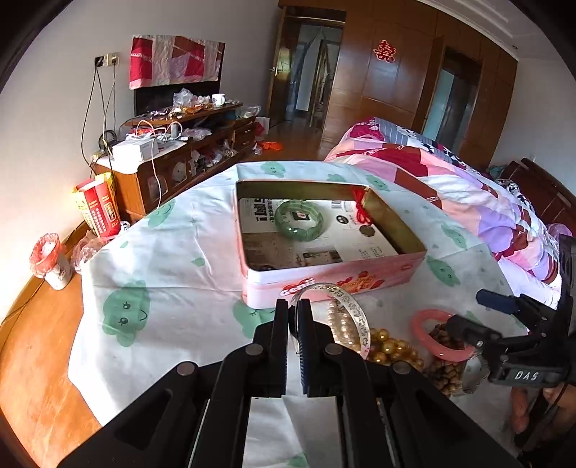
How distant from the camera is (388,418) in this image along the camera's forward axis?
0.051 m

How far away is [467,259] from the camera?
282 millimetres

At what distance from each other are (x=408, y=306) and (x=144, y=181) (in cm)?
114.3

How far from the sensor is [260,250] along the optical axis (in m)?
0.235

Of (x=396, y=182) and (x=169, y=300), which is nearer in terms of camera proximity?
(x=169, y=300)

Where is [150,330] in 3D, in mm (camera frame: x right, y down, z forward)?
(-105, 62, 134)

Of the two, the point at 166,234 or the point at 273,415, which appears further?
the point at 166,234

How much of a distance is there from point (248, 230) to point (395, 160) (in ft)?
2.609

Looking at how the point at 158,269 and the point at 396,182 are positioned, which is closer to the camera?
the point at 158,269

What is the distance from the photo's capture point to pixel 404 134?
1.199 m

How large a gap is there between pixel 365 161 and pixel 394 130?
91.8 cm

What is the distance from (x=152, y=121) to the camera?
92.9cm

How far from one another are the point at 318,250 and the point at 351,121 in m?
3.046

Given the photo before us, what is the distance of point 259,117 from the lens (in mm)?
2429

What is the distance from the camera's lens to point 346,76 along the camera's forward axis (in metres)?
2.220

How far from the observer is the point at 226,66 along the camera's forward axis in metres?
1.494

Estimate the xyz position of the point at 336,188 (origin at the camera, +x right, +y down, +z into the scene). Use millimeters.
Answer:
(65, -83, 299)
